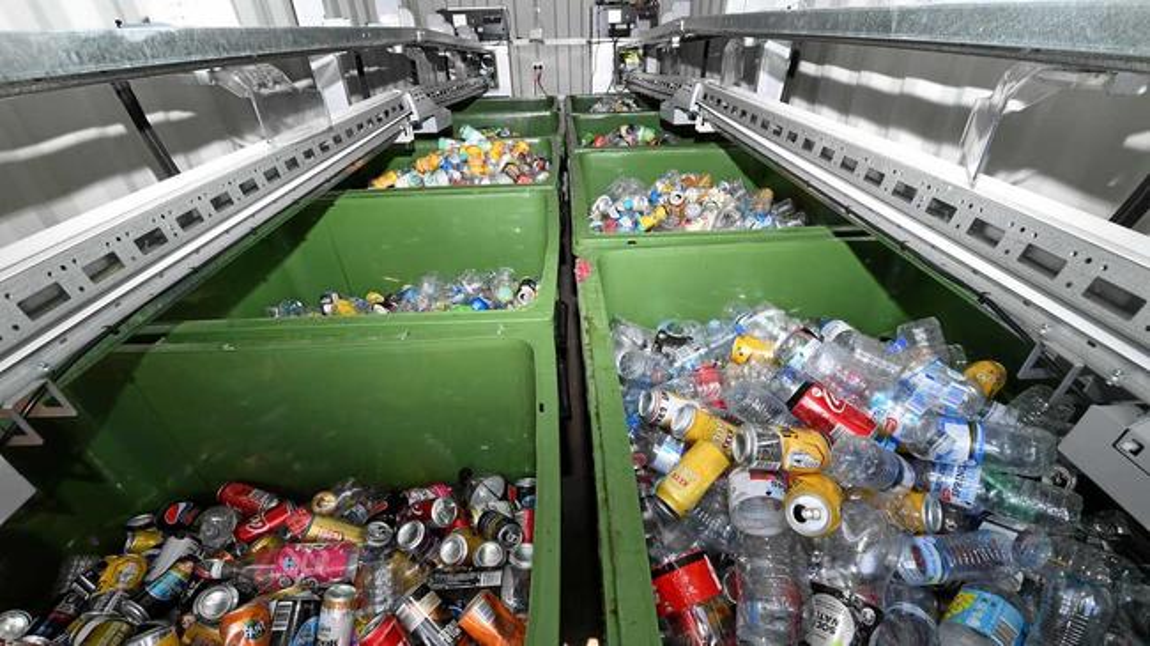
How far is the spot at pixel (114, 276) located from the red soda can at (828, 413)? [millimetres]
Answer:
884
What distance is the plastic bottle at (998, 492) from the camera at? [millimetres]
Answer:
733
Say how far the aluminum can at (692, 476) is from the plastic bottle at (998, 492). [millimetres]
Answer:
412
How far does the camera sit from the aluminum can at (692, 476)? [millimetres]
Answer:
716
